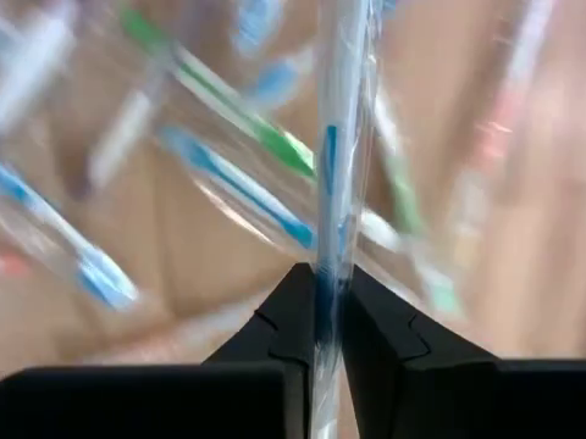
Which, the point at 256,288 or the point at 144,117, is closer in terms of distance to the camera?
the point at 144,117

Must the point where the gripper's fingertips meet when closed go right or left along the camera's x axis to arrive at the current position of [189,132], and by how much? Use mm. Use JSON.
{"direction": "left", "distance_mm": 61}

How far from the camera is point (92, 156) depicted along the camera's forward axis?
18.5 cm

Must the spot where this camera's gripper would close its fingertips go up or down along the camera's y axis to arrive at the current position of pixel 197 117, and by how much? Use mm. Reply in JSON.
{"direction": "up", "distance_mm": 67}

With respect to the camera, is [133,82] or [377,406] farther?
[133,82]

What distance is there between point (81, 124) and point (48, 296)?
0.088 metres

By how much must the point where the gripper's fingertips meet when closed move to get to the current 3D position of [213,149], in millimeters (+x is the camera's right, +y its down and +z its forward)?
(-51, -52, 87)

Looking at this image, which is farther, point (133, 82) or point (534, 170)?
point (534, 170)

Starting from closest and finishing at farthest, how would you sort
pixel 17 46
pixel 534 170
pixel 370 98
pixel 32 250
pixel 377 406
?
1. pixel 377 406
2. pixel 17 46
3. pixel 32 250
4. pixel 370 98
5. pixel 534 170

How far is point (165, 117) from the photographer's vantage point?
188 millimetres

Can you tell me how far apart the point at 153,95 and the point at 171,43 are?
0.082 feet

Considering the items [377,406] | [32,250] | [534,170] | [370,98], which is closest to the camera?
[377,406]

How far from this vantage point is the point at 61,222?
0.613 ft

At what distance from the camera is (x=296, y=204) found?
0.707 feet

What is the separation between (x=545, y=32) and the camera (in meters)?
0.241

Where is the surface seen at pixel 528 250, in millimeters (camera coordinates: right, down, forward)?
(172, 23, 288)

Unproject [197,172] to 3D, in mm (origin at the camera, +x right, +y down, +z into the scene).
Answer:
(-47, -23, 196)

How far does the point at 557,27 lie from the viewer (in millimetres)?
243

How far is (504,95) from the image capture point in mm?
244

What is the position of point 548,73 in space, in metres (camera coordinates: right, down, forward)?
(0.164, -0.094, 0.251)

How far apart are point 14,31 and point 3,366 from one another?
160 millimetres

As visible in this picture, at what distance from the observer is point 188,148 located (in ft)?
0.634

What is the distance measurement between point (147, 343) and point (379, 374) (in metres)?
0.179

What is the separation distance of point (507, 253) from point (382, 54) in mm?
170

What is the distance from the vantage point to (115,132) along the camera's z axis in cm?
18.4

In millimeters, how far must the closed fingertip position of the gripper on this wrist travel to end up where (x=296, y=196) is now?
110

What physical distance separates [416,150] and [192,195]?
132mm
